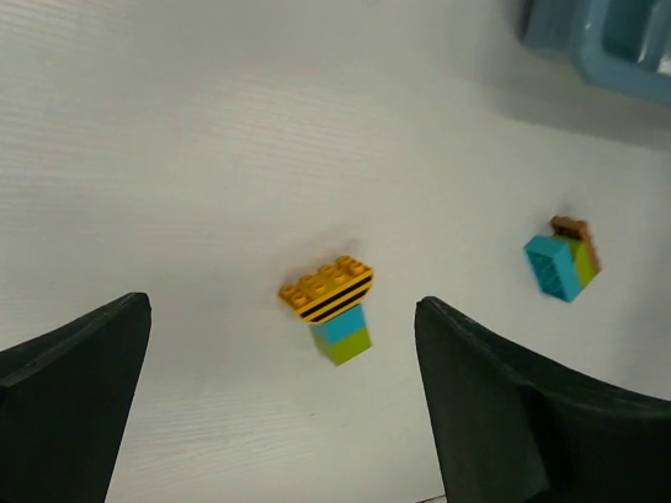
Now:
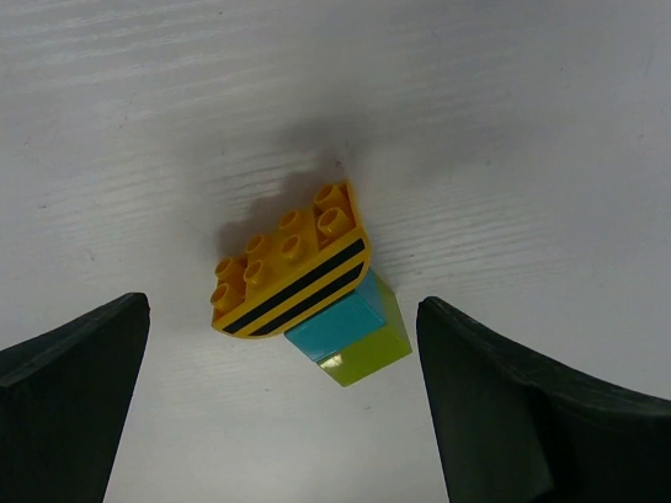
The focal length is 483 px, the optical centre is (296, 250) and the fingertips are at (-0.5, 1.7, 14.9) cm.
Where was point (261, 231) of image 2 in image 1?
[311, 273]
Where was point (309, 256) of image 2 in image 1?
[347, 280]
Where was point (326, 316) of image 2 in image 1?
[344, 316]
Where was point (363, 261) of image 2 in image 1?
[368, 287]
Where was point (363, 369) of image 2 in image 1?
[347, 355]
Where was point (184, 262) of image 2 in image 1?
[265, 287]
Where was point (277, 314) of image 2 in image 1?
[325, 310]
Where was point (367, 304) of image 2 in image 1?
[361, 313]
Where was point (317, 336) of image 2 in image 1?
[335, 328]
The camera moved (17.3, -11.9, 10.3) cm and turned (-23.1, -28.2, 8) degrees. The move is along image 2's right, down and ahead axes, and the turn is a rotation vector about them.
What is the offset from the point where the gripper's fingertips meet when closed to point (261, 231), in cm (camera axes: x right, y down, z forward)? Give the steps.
Match in image 1: (311, 273)
Lens distortion: small
Corrected for the turn = (311, 273) rotated by (23.1, 28.2, -8) degrees = (577, 31)
Parallax in x = 577 - 261 = 316 px
Pixels from centre = 577 - 296 = 281 px
Depth = (focal length · move right - pixels from centre · move ahead) / parallax = (483 · 17.3 - 281 · 10.3) / 316 = (8355.9 - 2894.3) / 316 = 5461.6 / 316 = 17.3 cm
Right of the camera = (x - centre x) · depth / focal length = (261 - 296) · 17.3 / 483 = -1.3 cm
Down from the camera = (y - centre y) · depth / focal length = (231 - 250) · 17.3 / 483 = -0.7 cm
From the fingertips = (right, down, depth) - fingertips = (-1.3, -0.7, 17.3) - (-0.5, 1.7, 14.9) = (-0.8, -2.4, 2.4) cm
Between the fingers? no
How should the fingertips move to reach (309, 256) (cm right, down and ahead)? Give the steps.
Match in image 1: (347, 280)
Lens distortion: small
Corrected for the turn = (347, 280) rotated by (23.1, 28.2, -8) degrees = (631, 28)
Parallax in x = 631 - 309 = 322 px
Pixels from centre = 631 - 296 = 335 px
Depth = (focal length · move right - pixels from centre · move ahead) / parallax = (483 · 17.3 - 335 · 10.3) / 322 = (8355.9 - 3450.5) / 322 = 4905.4 / 322 = 15.2 cm
Right of the camera = (x - centre x) · depth / focal length = (309 - 296) · 15.2 / 483 = 0.4 cm
Down from the camera = (y - centre y) · depth / focal length = (256 - 250) · 15.2 / 483 = 0.2 cm
From the fingertips = (right, down, depth) - fingertips = (0.4, 0.2, 15.2) - (-0.5, 1.7, 14.9) = (0.9, -1.5, 0.3) cm
Between the fingers? maybe
